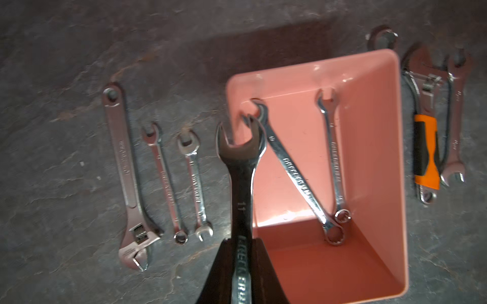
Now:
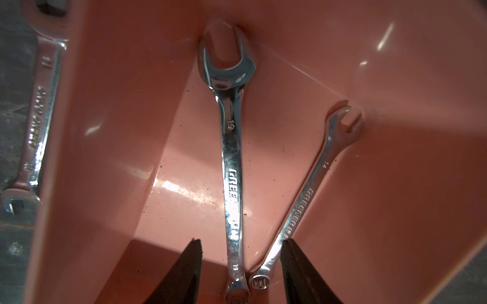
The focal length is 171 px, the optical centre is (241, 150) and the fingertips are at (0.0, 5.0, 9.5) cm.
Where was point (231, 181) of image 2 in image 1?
[288, 164]
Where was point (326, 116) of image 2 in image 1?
[314, 102]
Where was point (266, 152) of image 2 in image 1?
[296, 140]
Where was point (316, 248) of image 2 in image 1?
[358, 171]
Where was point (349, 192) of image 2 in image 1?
[354, 129]
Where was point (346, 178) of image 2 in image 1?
[349, 123]
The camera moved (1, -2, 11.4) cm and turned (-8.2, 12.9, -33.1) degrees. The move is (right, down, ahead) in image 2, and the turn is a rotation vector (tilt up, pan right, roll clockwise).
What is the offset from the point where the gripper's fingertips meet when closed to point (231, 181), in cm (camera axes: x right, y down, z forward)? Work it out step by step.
Match in image 1: (288, 164)
Lens distortion: small
Without the rotation = (288, 164) rotated by (8.2, -12.9, 33.1) degrees = (242, 153)
Parallax in y = 153 - 181 = -28 px
Pixels from centre = 153 - 150 = 3 px
Depth = (focal length × move down - pixels from centre × move ahead) / parallax = (171 × (-2) - 3 × 11.4) / (-28) = (-342 - 34.2) / (-28) = -376.2 / (-28) = 13.4 cm
Right of the camera = (x - centre x) × depth / focal length = (231 - 241) × 13.4 / 171 = -0.8 cm
Down from the camera = (y - centre y) × depth / focal length = (181 - 150) × 13.4 / 171 = 2.4 cm
Offset = (right, down, depth) - fingertips = (-0.8, 2.4, 13.4) - (0.0, 5.0, 9.5) = (-0.8, -2.6, 3.9) cm
Between the fingers? no
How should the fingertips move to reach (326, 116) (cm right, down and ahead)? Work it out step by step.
Match in image 1: (314, 102)
Lens distortion: small
Without the rotation = (314, 102) rotated by (8.2, -12.9, 33.1) degrees = (295, 117)
Parallax in x = 295 - 326 = -31 px
Pixels from centre = 295 - 241 = 54 px
Depth = (focal length × move right - pixels from centre × move ahead) / parallax = (171 × 1 - 54 × 11.4) / (-31) = (171 - 615.6) / (-31) = -444.6 / (-31) = 14.3 cm
Right of the camera ≈ 7.2 cm
Down from the camera ≈ -2.7 cm
Offset = (right, down, depth) - fingertips = (7.2, -2.7, 14.3) - (0.0, 5.0, 9.5) = (7.2, -7.7, 4.8) cm
Between the fingers? no
